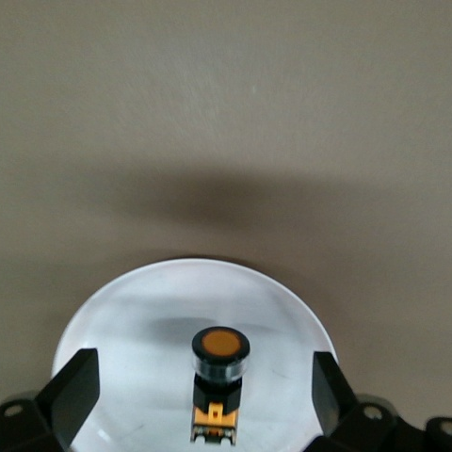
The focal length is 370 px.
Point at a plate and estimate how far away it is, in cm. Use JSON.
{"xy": [146, 311], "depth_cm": 23.4}
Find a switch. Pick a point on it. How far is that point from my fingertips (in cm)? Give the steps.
Where the fingertips would meet: pixel (209, 360), depth ≈ 16.4 cm
Switch: pixel (219, 372), depth ≈ 20.5 cm
Ahead = object depth - fingertip depth = 20.5 - 16.4 = 4.1 cm
Right of the fingertips ≈ 0.3 cm
Down from the fingertips ≈ 2.2 cm
Total distance = √(ahead² + right² + down²) = √(4.1² + 0.3² + 2.2²) = 4.7 cm
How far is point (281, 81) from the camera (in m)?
0.211
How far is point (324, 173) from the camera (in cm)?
22.3
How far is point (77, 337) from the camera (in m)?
0.232
